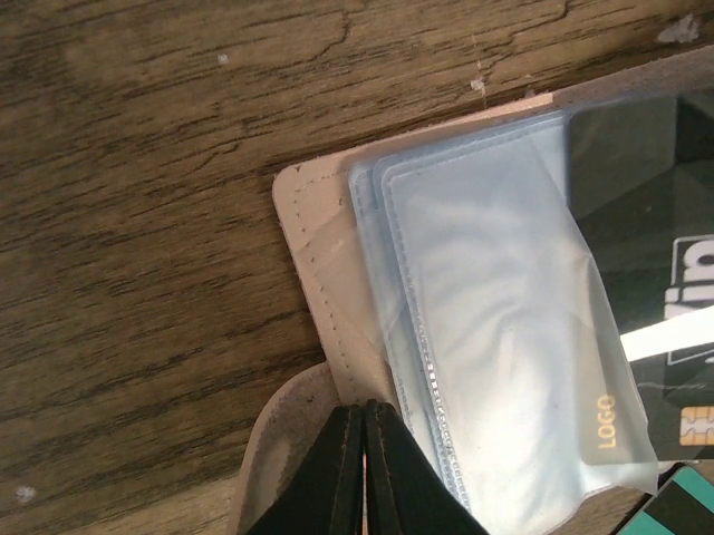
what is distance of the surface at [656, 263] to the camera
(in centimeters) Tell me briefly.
9.0cm, roughly.
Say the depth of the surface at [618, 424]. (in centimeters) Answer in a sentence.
It's 10.4cm away.
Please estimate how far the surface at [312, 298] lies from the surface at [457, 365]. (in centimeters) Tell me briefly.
Around 3.4cm.
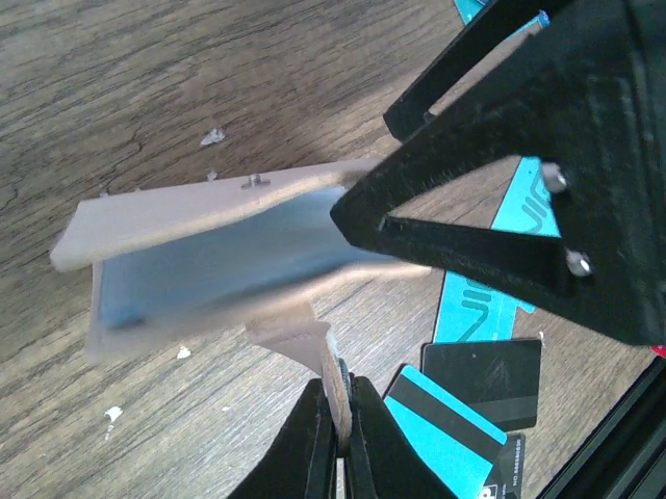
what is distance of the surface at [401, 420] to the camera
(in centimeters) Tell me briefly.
20.7cm, roughly.
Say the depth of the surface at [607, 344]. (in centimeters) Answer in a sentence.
It's 27.2cm away.
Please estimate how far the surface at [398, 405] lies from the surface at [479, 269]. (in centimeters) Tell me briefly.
Around 13.2cm.
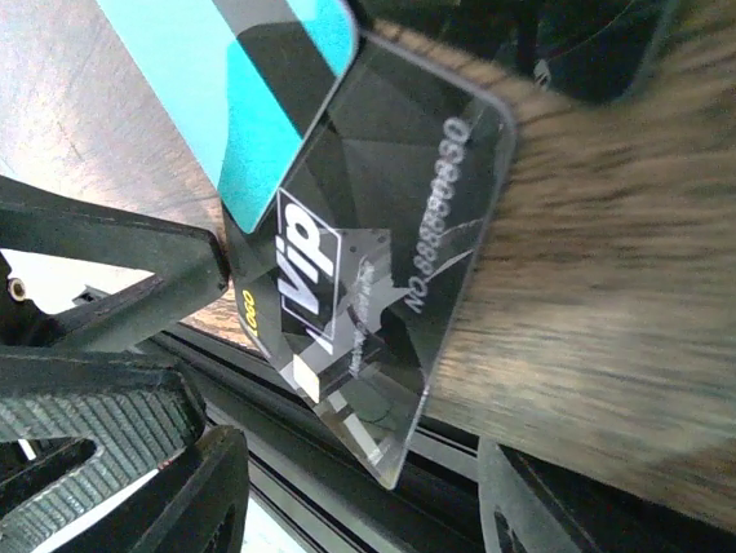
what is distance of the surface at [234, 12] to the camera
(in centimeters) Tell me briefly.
6.3cm, roughly.
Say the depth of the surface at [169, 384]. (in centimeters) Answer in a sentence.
It's 7.6cm away.
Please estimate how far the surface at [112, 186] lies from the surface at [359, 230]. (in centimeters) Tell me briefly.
Around 12.9cm.
